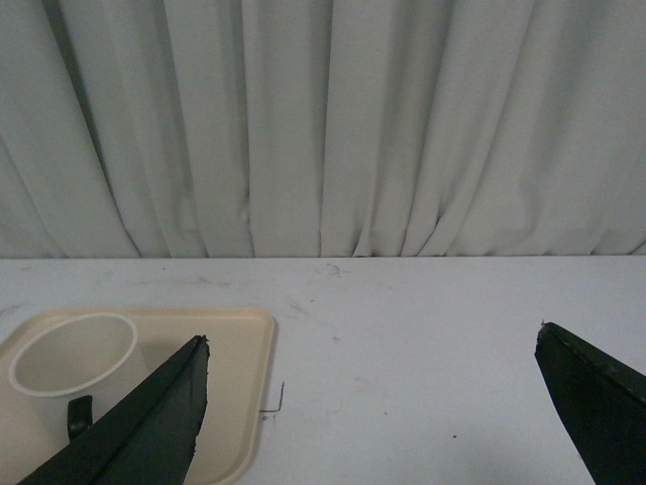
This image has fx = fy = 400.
(1) Which of the spot at x=193, y=311 or the spot at x=31, y=369 is the shorter distance from the camera?
Solution: the spot at x=31, y=369
(2) please estimate depth for the spot at x=139, y=439
I need it in cm.
Solution: 6.8 centimeters
(3) the spot at x=500, y=102 or the spot at x=420, y=462 nearer to camera
Solution: the spot at x=420, y=462
(4) Depth reading at the spot at x=513, y=134? I need it in cm.
Solution: 49.8 centimeters
